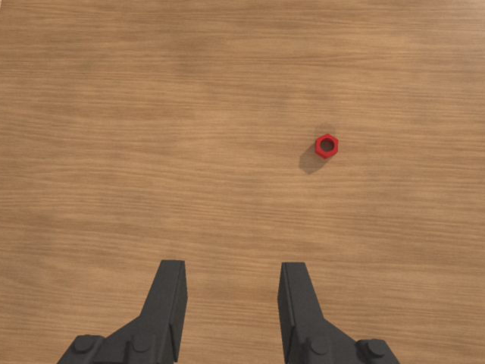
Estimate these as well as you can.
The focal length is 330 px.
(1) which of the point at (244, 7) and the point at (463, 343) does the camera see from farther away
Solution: point at (244, 7)
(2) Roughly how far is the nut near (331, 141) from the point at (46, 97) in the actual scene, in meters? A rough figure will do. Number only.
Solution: 0.19
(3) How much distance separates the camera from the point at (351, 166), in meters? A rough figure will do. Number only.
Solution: 0.21
